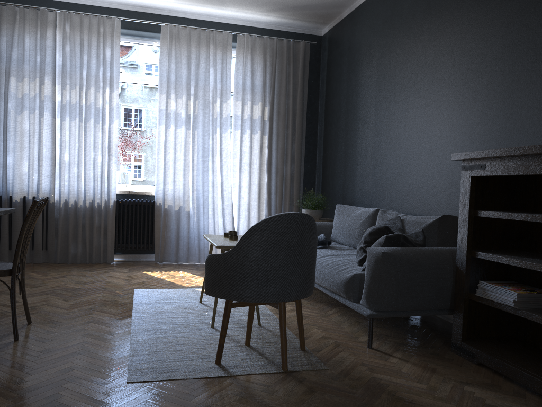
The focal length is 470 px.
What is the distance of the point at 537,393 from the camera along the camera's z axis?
7.32ft

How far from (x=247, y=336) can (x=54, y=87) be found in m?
3.88

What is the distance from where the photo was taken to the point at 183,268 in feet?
17.1

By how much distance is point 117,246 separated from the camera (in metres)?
5.44

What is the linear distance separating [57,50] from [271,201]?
9.70 feet

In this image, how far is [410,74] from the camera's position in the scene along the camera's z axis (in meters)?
4.07

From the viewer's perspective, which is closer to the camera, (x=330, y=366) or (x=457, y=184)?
(x=330, y=366)

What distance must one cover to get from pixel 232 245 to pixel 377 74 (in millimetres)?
2603

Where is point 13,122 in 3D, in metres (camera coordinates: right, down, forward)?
(-2.80, -0.96, 5.10)

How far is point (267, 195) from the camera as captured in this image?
5860mm

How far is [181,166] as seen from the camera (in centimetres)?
557

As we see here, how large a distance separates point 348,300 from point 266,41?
380 cm

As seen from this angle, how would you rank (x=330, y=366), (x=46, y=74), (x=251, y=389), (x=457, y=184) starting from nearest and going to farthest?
1. (x=251, y=389)
2. (x=330, y=366)
3. (x=457, y=184)
4. (x=46, y=74)

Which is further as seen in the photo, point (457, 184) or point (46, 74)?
point (46, 74)

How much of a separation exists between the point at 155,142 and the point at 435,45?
11.5 ft

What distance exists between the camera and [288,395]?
2.10m

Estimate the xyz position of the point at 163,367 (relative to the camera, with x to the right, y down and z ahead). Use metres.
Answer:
(-0.54, 0.79, 2.36)

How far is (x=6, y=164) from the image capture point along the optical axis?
507 cm

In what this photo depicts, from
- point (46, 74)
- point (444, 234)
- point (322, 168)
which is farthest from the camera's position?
point (322, 168)

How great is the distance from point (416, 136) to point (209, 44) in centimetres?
284

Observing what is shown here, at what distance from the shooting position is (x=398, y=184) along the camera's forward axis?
421 centimetres

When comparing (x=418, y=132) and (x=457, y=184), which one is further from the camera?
(x=418, y=132)

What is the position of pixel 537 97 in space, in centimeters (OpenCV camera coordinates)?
(156, -66, 275)
